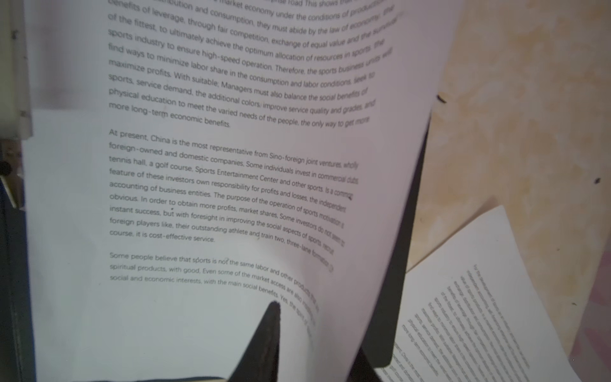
1. How far should the fingers shift up or down, in the wrist frame, to be in line with the files near 198,166? Answer in a sentence.
The up/down move of the end effector in its own frame that lines it up with the files near 198,166 is 5 centimeters up.
2. what is distance of the files near 198,166 to the camera
Answer in a sentence.
The scene depth at the files near 198,166 is 12 centimeters.
3. Estimate how far the files near 198,166 sits to the left or right of the gripper tips. Answer in a sentence.
The left/right displacement of the files near 198,166 relative to the tool tip is 6 centimeters to the left.
